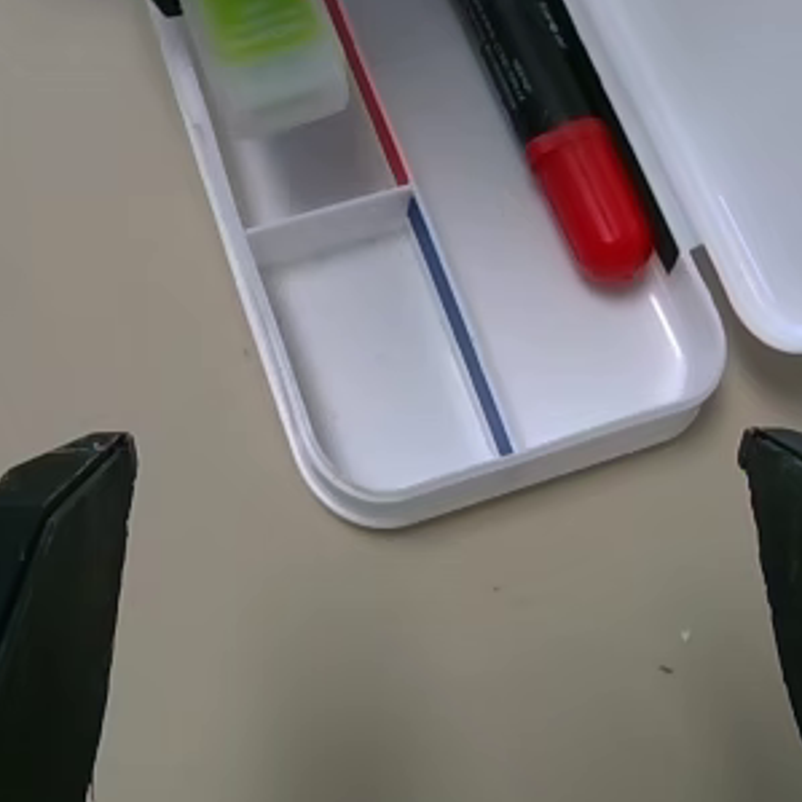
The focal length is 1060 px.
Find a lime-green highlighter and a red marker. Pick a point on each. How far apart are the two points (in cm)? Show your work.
Lime-green highlighter: pixel (272, 60), depth ≈ 20.2 cm
Red marker: pixel (575, 162), depth ≈ 22.0 cm
Gap across the image ≈ 6.4 cm
Depth gap = 22.0 - 20.2 = 1.8 cm
Distance = √(gap across the image² + depth gap²) = √(6.4² + 1.8²) = 6.6 cm
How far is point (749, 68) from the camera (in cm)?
20.7
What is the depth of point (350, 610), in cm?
20.2
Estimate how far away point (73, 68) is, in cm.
24.2
